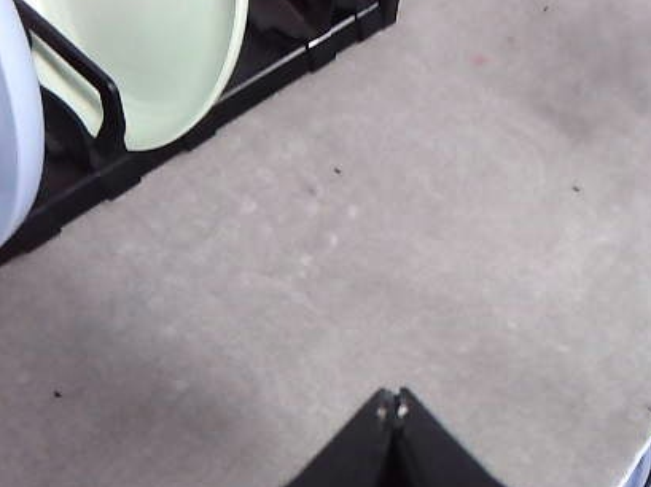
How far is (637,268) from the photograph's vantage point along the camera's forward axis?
45.4cm

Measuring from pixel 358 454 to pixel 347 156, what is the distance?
0.40 metres

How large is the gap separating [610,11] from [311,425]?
430 millimetres

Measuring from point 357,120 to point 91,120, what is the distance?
17.2 cm

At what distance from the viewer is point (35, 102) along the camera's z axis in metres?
0.34

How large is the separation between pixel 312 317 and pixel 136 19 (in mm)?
210

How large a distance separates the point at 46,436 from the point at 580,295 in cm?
31.4

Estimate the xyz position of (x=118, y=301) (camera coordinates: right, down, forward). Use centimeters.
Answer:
(-11.7, 3.3, 42.6)

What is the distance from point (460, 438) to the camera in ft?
1.27

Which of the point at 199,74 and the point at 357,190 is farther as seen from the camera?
the point at 357,190

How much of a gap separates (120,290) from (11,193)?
0.09m

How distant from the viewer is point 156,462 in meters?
0.38

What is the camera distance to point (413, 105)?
52.1 centimetres

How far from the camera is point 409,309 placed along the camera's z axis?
42.9cm

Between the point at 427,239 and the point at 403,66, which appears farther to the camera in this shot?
the point at 403,66

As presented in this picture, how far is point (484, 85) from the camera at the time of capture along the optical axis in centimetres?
53.6

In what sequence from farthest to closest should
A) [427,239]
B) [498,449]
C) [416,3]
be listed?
[416,3]
[427,239]
[498,449]

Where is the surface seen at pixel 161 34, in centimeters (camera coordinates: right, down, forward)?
(-9.7, -12.5, 44.8)

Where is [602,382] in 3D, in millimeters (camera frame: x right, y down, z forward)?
(162, 82, 409)

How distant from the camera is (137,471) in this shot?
1.225 feet

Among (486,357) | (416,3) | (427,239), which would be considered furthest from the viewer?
(416,3)

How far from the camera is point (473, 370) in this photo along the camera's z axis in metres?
0.41
